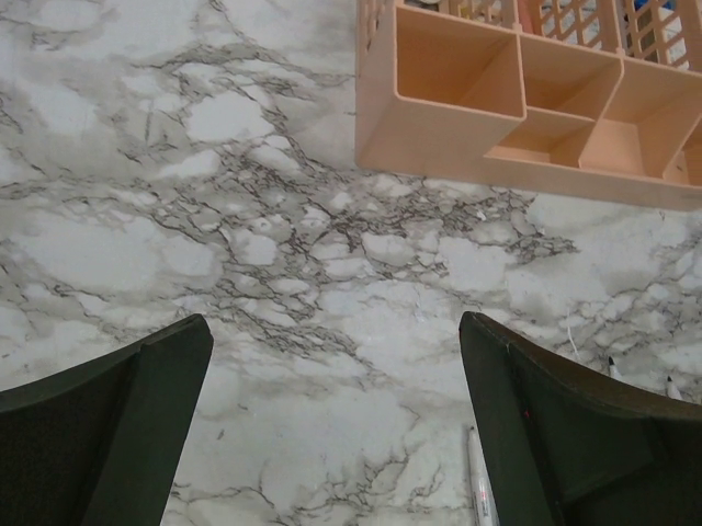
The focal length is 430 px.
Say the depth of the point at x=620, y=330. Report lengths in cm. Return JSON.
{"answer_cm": 34.5}
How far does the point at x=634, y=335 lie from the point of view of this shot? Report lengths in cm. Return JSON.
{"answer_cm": 34.8}
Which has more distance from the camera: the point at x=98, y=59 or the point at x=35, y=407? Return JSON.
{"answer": "point at x=98, y=59"}
